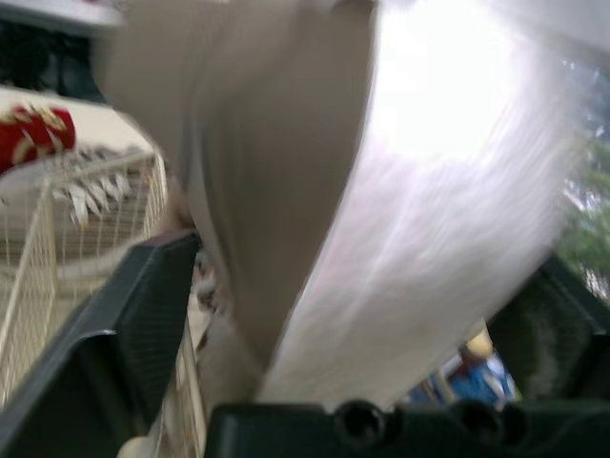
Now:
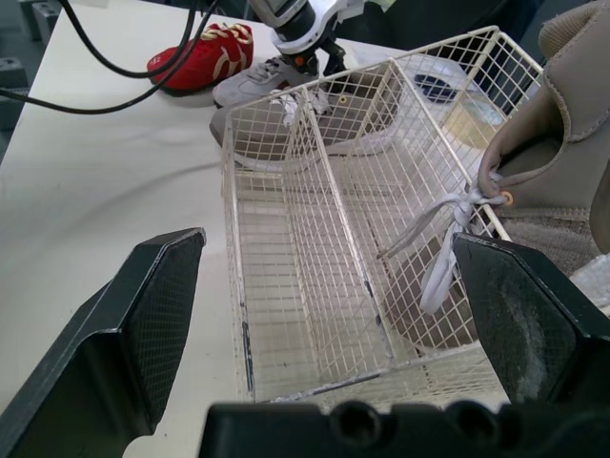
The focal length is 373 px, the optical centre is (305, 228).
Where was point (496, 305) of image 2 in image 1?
on the gripper
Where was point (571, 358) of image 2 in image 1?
on the gripper
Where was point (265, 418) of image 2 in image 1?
on the gripper
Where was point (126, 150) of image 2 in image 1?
out of view
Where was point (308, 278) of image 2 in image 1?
hidden
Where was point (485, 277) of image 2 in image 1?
on the gripper
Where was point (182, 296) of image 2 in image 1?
on the gripper
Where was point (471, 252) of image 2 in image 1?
on the gripper
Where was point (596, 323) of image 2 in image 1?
on the gripper
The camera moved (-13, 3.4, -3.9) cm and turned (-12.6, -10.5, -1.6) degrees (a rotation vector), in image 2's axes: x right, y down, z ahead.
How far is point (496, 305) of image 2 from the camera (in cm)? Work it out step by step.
Same point in image 1: it moves with the camera, so can't triangulate
Depth by eye ~ 8.0 cm
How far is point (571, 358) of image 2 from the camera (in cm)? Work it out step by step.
Same point in image 1: it moves with the camera, so can't triangulate
Depth by eye ~ 6.0 cm
